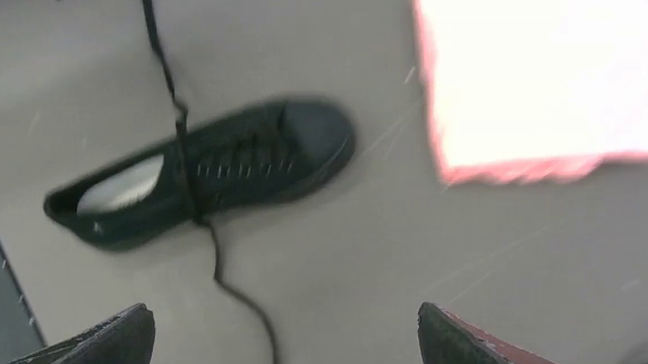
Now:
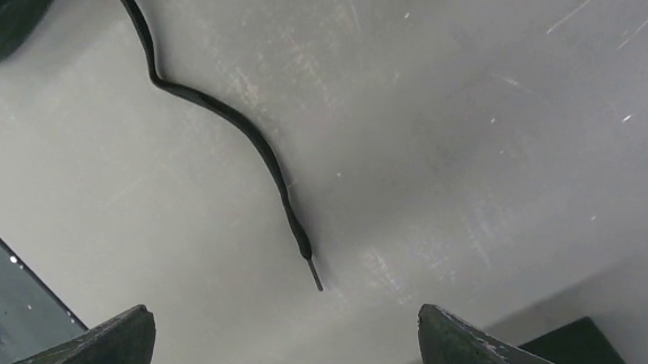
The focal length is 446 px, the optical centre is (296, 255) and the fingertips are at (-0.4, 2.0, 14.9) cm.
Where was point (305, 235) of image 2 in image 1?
out of view
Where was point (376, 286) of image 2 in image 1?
out of view
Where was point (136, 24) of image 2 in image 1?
[216, 252]
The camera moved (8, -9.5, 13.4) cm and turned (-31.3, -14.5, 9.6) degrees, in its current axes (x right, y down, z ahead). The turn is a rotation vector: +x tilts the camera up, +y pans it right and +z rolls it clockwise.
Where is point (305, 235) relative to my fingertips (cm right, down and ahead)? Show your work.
Same point in image 1: out of view, so can't triangulate
Depth by eye ≈ 23.1 cm
Right of the camera = (x − centre x) × depth / focal length = (305 − 296) × 23.1 / 446 = 0.5 cm
Down from the camera = (y − centre y) × depth / focal length = (235 − 255) × 23.1 / 446 = -1.0 cm
Offset = (right, down, depth) − fingertips = (0.5, -1.0, 23.1) − (-0.4, 2.0, 14.9) = (0.9, -3.0, 8.2) cm
If I closed now, would that point be between the fingertips? no
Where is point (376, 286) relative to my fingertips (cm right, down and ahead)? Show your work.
Same point in image 1: out of view, so can't triangulate
Depth by eye ≈ 23.6 cm
Right of the camera = (x − centre x) × depth / focal length = (376 − 296) × 23.6 / 446 = 4.2 cm
Down from the camera = (y − centre y) × depth / focal length = (286 − 255) × 23.6 / 446 = 1.6 cm
Offset = (right, down, depth) − fingertips = (4.2, 1.6, 23.6) − (-0.4, 2.0, 14.9) = (4.6, -0.4, 8.7) cm
If I closed now, would that point be between the fingertips? no
